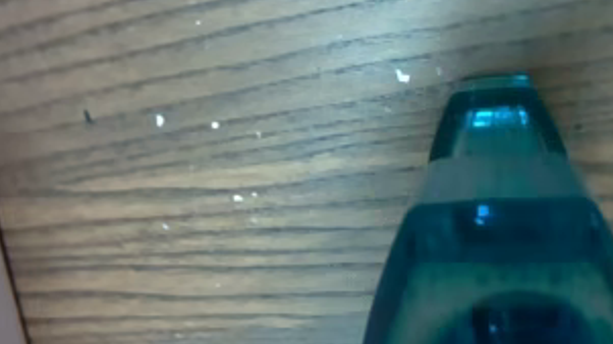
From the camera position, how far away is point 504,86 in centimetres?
17.9

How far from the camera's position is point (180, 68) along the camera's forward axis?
20.8 cm

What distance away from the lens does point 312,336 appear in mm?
220

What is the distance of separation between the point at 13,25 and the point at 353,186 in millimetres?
113

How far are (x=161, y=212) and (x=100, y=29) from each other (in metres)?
0.058

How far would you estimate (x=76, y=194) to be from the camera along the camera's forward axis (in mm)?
228

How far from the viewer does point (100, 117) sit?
219 millimetres

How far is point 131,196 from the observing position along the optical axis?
223 millimetres

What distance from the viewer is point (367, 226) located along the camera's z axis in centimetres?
20.5

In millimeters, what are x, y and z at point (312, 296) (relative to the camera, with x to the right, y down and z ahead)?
(3, 40, 216)

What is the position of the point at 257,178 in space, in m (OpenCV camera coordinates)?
(-0.014, 0.002, 0.210)

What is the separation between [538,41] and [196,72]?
0.101 meters

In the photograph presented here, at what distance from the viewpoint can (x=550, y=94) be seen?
0.181 m

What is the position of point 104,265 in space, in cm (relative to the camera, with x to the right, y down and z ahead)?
(-6.4, 3.1, 23.2)

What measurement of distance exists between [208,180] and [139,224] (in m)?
0.029

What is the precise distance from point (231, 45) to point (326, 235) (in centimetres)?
6.4

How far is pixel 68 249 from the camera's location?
234 mm

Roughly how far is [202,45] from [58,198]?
7.1 cm
